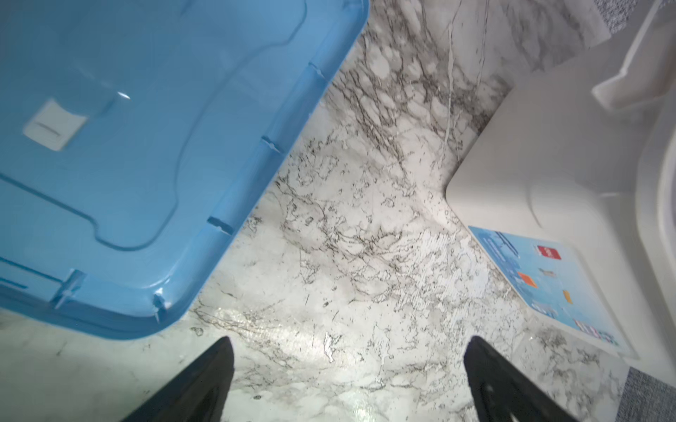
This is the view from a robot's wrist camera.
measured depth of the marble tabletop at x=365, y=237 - 9.7 inches.
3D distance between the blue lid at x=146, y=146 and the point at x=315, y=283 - 6.6 inches.
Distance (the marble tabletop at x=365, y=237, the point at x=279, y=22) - 7.7 inches.
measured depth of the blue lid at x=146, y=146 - 6.6 inches.
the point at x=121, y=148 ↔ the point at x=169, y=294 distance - 4.0 inches.
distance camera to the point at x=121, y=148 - 6.4 inches.
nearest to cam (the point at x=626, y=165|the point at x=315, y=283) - The point at x=626, y=165.
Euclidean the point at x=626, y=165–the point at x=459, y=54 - 8.4 inches.
